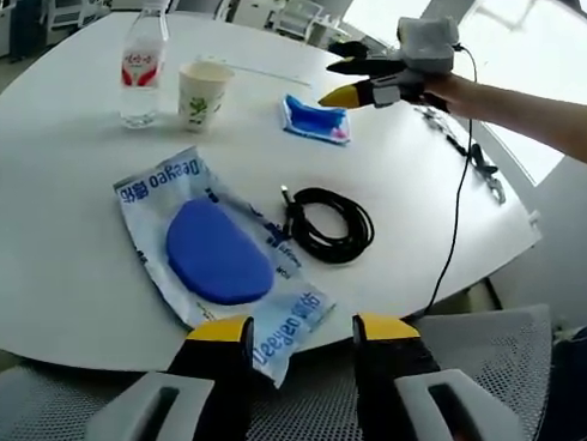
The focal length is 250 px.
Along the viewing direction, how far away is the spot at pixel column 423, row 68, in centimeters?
The distance between the lens and the spot at pixel column 423, row 68 is 23.6 centimeters.

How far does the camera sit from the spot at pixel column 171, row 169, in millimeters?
The estimated depth of the spot at pixel column 171, row 169 from the camera is 226 millimeters.

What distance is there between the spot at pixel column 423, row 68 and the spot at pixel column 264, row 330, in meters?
A straight line from the spot at pixel column 423, row 68 to the spot at pixel column 264, row 330 would be 0.324 meters long.

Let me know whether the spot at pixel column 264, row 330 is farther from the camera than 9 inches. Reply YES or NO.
NO

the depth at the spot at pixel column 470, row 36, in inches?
The z-distance from the camera to the spot at pixel column 470, row 36 is 63.8 inches.

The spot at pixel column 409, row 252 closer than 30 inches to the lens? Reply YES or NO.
YES

